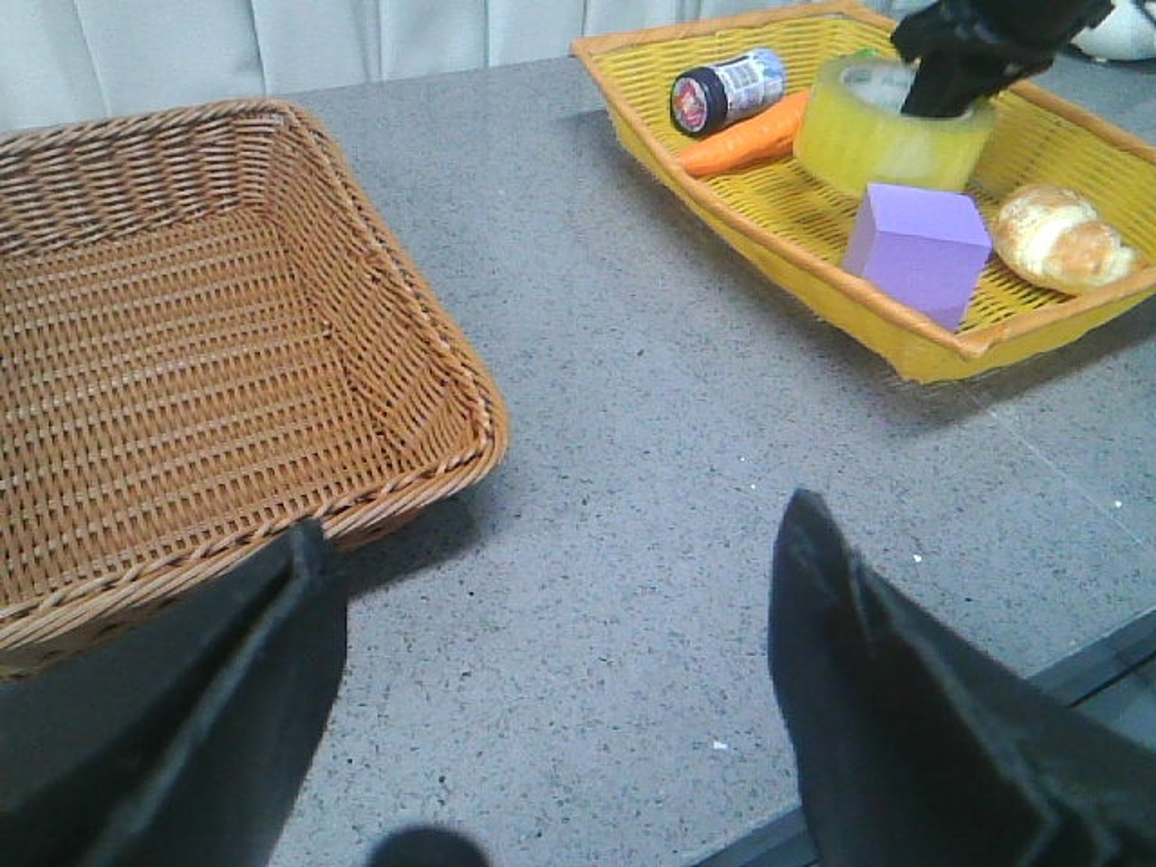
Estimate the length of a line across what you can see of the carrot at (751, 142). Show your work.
Actual size ≈ 3.1 cm
Opposite edges: (741, 121), (761, 160)
Size in pixels = √((761 − 741)² + (160 − 121)²) = 44 px
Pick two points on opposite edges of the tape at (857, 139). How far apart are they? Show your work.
Actual size ≈ 10.7 cm
Opposite edges: (810, 100), (971, 173)
Size in pixels = √((971 − 810)² + (173 − 100)²) = 177 px
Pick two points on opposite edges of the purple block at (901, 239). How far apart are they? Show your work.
Actual size ≈ 6.9 cm
Opposite edges: (857, 221), (979, 271)
Size in pixels = √((979 − 857)² + (271 − 221)²) = 132 px
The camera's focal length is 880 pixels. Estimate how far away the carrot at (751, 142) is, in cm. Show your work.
Distance = focal length × actual size ÷ size in pixels = 880 × 3.1 ÷ 44 = 62.0 cm
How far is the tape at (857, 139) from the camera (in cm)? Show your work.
Distance = focal length × actual size ÷ size in pixels = 880 × 10.7 ÷ 177 = 53.2 cm
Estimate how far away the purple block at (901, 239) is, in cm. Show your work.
Distance = focal length × actual size ÷ size in pixels = 880 × 6.9 ÷ 132 = 46.0 cm
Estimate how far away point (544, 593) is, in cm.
38.3
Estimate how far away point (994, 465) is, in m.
0.457
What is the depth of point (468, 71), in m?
0.765
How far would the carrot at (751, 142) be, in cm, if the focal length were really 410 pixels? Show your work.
Distance = focal length × actual size ÷ size in pixels = 410 × 3.1 ÷ 44 = 28.9 cm
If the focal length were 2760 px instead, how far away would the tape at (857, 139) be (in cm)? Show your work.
Distance = focal length × actual size ÷ size in pixels = 2760 × 10.7 ÷ 177 = 166.8 cm
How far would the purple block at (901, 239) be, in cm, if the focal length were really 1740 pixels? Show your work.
Distance = focal length × actual size ÷ size in pixels = 1740 × 6.9 ÷ 132 = 91.0 cm
